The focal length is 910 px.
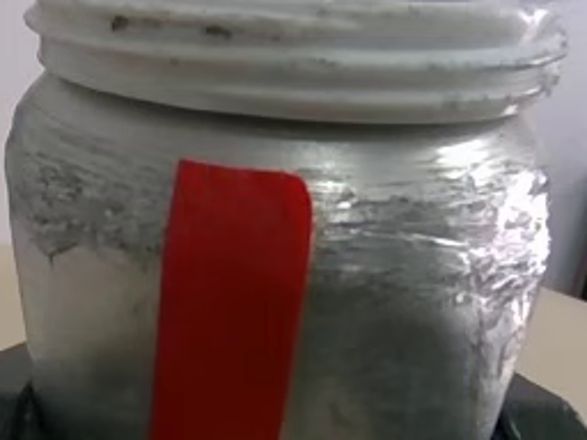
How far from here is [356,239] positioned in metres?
0.06

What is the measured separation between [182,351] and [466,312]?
2.1cm

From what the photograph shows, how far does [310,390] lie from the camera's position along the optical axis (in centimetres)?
6.4

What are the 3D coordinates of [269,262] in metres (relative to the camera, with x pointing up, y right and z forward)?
(-0.003, -0.002, 0.061)

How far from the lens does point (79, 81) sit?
6.7 cm

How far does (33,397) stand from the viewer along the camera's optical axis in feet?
0.25

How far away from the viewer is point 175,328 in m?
0.06

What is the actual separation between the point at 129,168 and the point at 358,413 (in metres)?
0.02

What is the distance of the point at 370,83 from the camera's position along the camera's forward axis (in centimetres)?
6.3

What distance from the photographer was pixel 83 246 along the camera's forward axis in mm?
65

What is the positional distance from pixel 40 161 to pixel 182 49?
0.01m

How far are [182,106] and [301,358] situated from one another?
20 millimetres

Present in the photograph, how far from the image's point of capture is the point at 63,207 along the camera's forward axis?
0.217ft

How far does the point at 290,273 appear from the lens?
61 millimetres

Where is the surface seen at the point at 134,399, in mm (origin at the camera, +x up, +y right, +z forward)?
(-14, -12, 67)

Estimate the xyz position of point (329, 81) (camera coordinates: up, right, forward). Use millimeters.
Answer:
(9, 2, 62)
